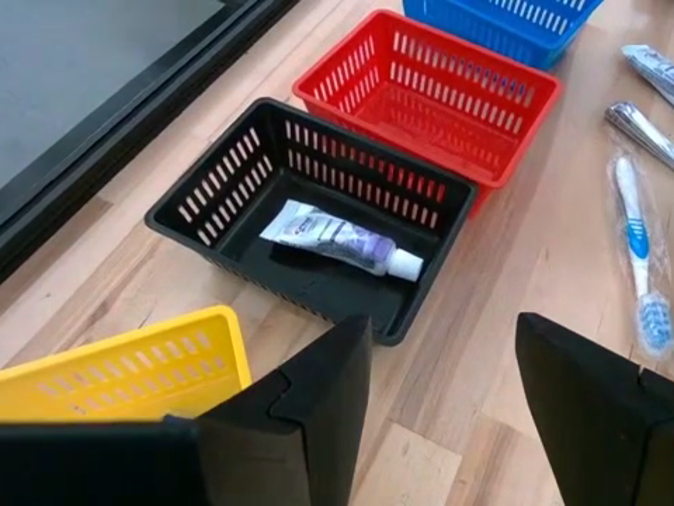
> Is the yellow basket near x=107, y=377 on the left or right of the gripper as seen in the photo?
The yellow basket near x=107, y=377? left.
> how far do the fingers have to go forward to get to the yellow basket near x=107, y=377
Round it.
Around 9 centimetres forward.
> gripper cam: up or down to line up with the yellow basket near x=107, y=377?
Down, in its own frame.
